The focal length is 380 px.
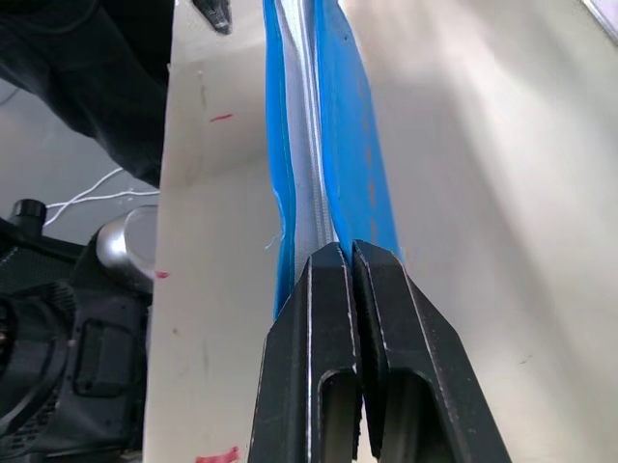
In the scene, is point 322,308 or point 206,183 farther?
point 206,183

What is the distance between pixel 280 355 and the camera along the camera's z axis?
0.060 metres

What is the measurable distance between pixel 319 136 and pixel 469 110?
116 mm

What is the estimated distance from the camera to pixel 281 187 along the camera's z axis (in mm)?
105

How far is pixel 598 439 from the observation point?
4.83 inches

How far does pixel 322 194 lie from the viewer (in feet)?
0.347

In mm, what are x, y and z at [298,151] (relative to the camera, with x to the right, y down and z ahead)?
(-2, -22, 111)

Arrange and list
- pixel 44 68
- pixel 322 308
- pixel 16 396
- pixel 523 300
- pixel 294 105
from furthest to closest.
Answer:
pixel 44 68 > pixel 16 396 > pixel 523 300 > pixel 294 105 > pixel 322 308

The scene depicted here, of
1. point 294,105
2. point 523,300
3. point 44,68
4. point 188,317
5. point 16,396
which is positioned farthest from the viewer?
point 44,68

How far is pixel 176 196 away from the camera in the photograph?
22.8 centimetres

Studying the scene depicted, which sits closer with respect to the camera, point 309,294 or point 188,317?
point 309,294

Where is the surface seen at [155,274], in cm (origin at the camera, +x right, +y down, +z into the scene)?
(-8.3, 2.6, 20.6)

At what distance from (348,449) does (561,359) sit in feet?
0.376

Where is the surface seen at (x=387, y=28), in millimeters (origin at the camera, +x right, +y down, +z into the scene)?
(51, -126, 238)

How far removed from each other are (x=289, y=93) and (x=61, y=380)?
10.61 inches

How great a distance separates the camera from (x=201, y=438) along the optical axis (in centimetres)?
16.1

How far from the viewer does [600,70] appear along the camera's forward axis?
0.178m

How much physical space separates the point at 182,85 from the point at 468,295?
240 mm

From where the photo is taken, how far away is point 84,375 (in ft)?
0.906

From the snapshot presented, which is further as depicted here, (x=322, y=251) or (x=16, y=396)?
(x=16, y=396)

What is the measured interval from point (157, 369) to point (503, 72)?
0.756 feet

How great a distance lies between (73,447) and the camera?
0.273 metres
